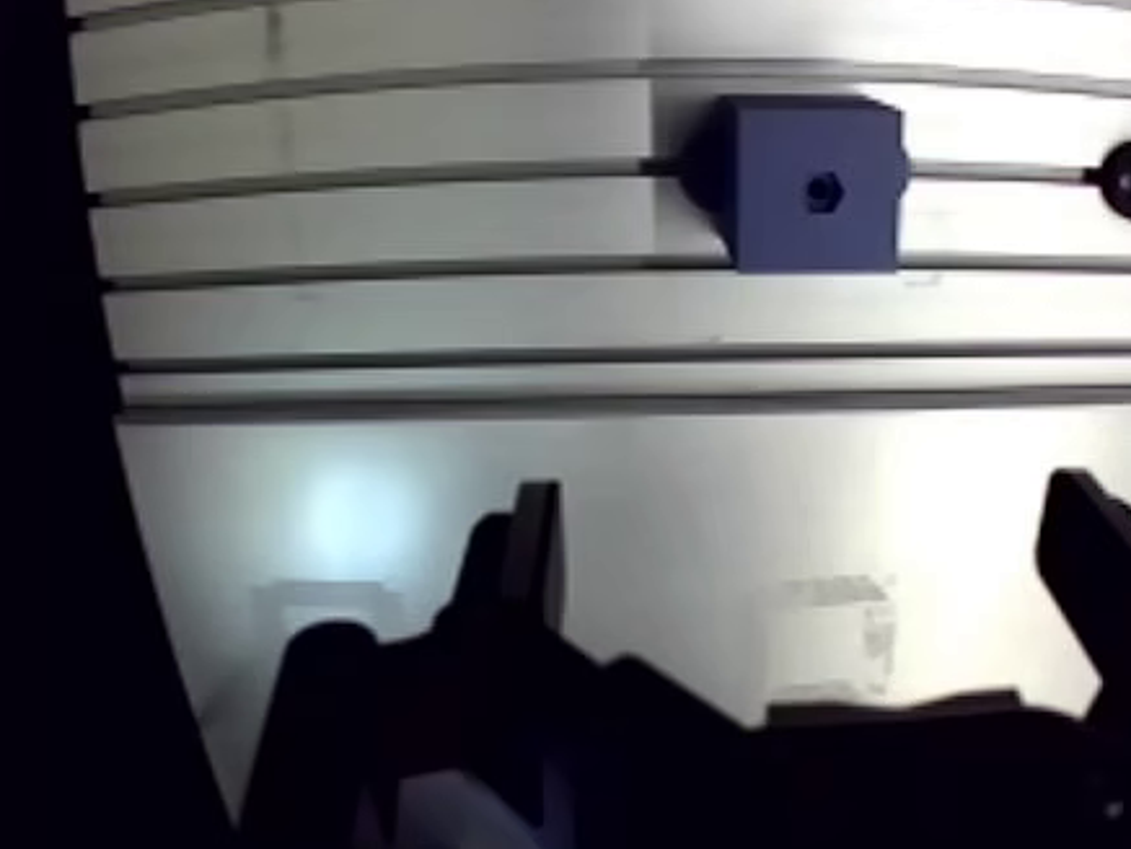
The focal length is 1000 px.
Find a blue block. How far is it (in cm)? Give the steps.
Location: (790, 161)
Edge pixels: (793, 97), (793, 273)
Apparent size = 273 - 97 = 176 px
Actual size ≈ 7.8 cm
Distance from the camera = focal length * actual size / apparent size = 1000 * 7.8 / 176 = 44.3 cm
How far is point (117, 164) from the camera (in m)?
0.483
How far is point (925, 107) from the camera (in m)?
0.481
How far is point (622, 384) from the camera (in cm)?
53.5
